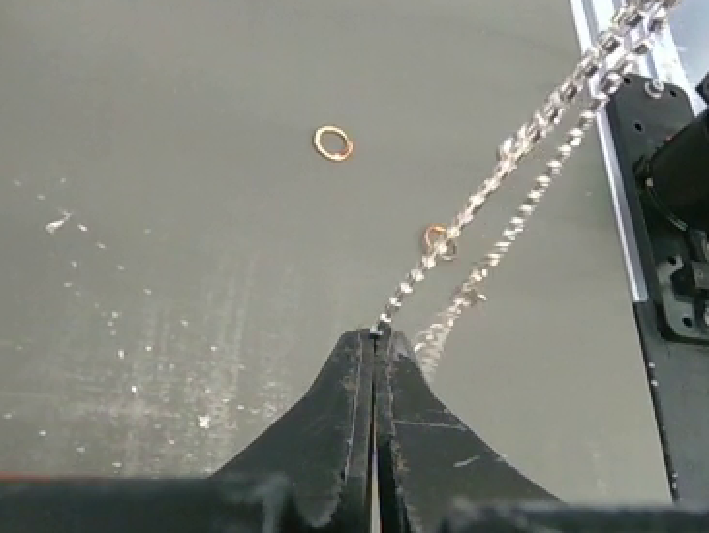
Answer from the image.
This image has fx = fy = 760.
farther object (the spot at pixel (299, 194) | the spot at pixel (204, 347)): The spot at pixel (299, 194)
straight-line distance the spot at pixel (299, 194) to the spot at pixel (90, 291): 11.5 cm
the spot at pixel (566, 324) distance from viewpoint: 41.3 cm
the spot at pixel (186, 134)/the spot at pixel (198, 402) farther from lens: The spot at pixel (186, 134)
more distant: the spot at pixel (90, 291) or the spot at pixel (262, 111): The spot at pixel (262, 111)
